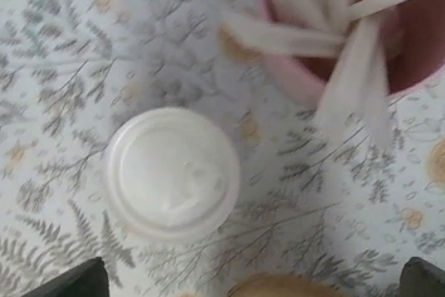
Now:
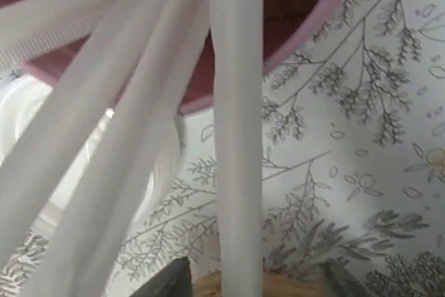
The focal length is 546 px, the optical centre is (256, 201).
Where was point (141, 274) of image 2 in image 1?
[170, 291]
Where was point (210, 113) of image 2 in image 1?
[260, 166]
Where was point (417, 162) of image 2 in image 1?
[394, 217]
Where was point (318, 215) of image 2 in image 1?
[323, 250]
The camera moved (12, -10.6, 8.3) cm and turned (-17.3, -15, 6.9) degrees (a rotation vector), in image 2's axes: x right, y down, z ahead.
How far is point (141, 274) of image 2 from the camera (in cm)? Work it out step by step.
Match in image 1: (170, 291)
Lens distortion: small
With the camera's turn undone = (170, 291) rotated by (17.3, 15, -6.9) degrees = (316, 125)
Parallax in x = 316 − 141 = 175 px
Pixels from centre = 316 − 256 = 60 px
Depth = (focal length × move right − pixels from centre × move ahead) / parallax = (546 × 12 − 60 × 8.3) / 175 = (6552 − 498) / 175 = 6054 / 175 = 34.6 cm
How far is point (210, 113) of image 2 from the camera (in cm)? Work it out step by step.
Match in image 1: (260, 166)
Lens distortion: small
With the camera's turn undone = (260, 166) rotated by (17.3, 15, -6.9) degrees = (397, -23)
Parallax in x = 397 − 210 = 187 px
Pixels from centre = 397 − 256 = 141 px
Depth = (focal length × move right − pixels from centre × move ahead) / parallax = (546 × 12 − 141 × 8.3) / 187 = (6552 − 1170.3) / 187 = 5381.7 / 187 = 28.8 cm
